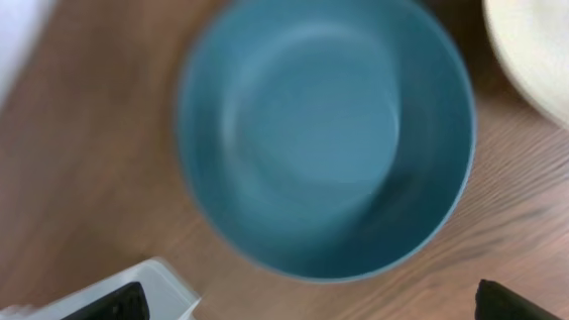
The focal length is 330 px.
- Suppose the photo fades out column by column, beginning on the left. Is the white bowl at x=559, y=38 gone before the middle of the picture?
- no
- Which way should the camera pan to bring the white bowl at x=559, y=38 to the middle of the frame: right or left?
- right
